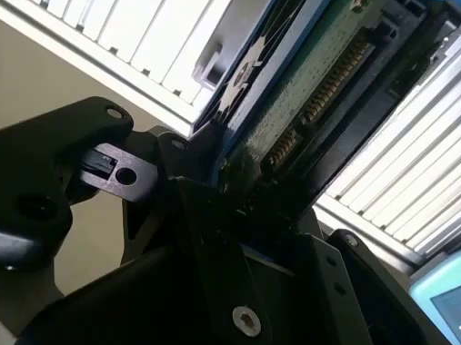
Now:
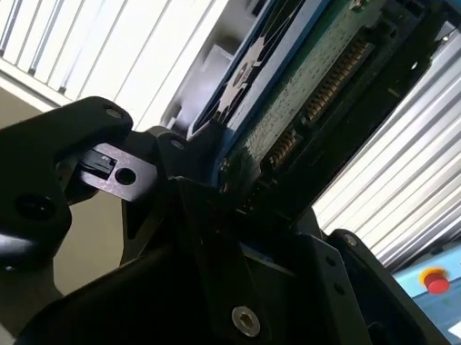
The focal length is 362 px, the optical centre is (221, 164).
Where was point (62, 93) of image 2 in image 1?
[80, 30]
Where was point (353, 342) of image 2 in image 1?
on the gripper
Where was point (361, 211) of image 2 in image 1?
[424, 176]
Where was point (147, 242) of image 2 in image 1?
on the gripper
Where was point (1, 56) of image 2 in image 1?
out of view
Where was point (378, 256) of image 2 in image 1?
[439, 230]
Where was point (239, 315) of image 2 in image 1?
on the gripper
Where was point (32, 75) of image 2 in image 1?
[45, 8]
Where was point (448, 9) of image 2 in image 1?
on the gripper
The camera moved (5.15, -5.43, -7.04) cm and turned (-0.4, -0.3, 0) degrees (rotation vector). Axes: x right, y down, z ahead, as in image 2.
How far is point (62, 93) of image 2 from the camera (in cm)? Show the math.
In image 1: (80, 30)
Lens distortion: small
With the camera's turn undone = (80, 30) rotated by (0.4, 0.3, 0) degrees = (82, 27)
Parallax in y = 27 - 93 = -66 px
Pixels from centre = 27 - 164 = -137 px
Depth = (focal length × move down - pixels from centre × move ahead) / parallax = (362 × (-5.43) - (-137) × (-7.04)) / (-66) = (-1965.66 - 964.48) / (-66) = -2930.14 / (-66) = 44.4 cm
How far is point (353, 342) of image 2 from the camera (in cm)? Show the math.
In image 1: it moves with the camera, so can't triangulate
Depth by eye ≈ 7.4 cm
